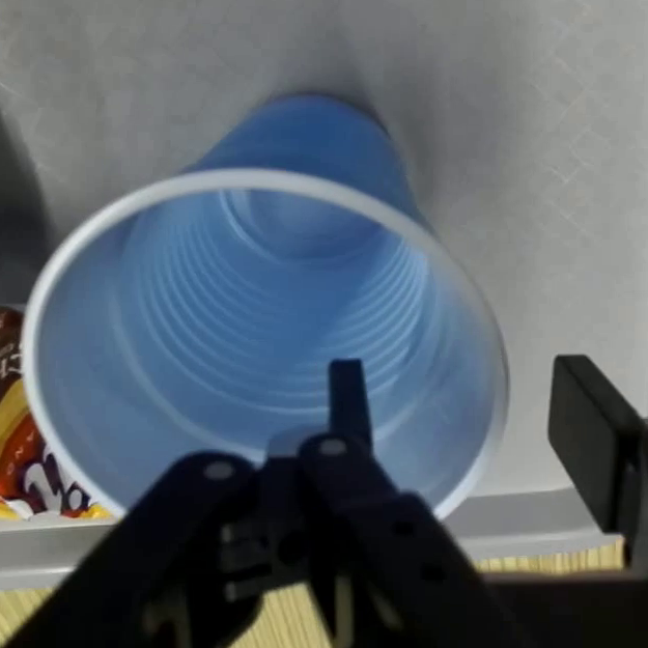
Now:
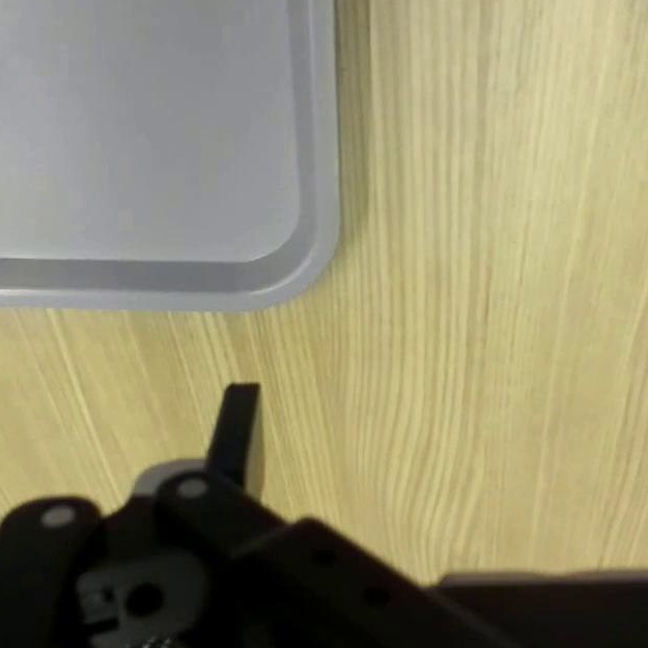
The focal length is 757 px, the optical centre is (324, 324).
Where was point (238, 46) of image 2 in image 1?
[592, 248]
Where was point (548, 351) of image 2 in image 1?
out of view
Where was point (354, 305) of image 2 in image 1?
out of view
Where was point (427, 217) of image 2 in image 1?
out of view
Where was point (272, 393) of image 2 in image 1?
hidden
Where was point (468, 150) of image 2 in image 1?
out of view
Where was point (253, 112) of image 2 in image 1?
[600, 320]
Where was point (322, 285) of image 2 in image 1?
out of view
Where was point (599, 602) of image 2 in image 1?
on the gripper
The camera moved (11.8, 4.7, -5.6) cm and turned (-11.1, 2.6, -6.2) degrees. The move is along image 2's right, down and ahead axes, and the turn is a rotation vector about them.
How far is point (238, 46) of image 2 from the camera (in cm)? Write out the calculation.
Match in image 1: (592, 248)
Lens distortion: small
With the camera's turn undone = (592, 248) rotated by (11.1, -2.6, 6.2) degrees = (577, 126)
Parallax in x = 577 - 238 = 339 px
Pixels from centre = 577 - 324 = 253 px
Depth = (focal length * move right - pixels from centre * move ahead) / parallax = (757 * 11.8 - 253 * (-5.6)) / 339 = (8932.6 - (-1416.8)) / 339 = 10349.4 / 339 = 30.5 cm
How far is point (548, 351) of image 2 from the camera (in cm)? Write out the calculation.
Match in image 1: out of view, so can't triangulate
Depth: about 39.9 cm
